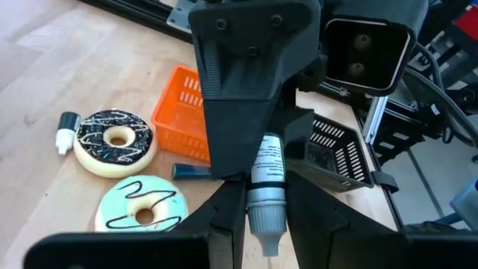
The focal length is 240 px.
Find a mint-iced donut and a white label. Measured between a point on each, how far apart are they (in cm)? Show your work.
Mint-iced donut: pixel (142, 203), depth ≈ 23.2 cm
White label: pixel (267, 161), depth ≈ 10.1 cm
Offset in the image plane ≈ 11.9 cm
Depth offset = 23.2 - 10.1 = 13.1 cm
Total distance = sqrt(offset in the image plane^2 + depth offset^2) = sqrt(11.9^2 + 13.1^2) = 17.7 cm
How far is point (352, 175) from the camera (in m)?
0.37
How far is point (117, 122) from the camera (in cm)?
27.0
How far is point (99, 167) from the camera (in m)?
0.24
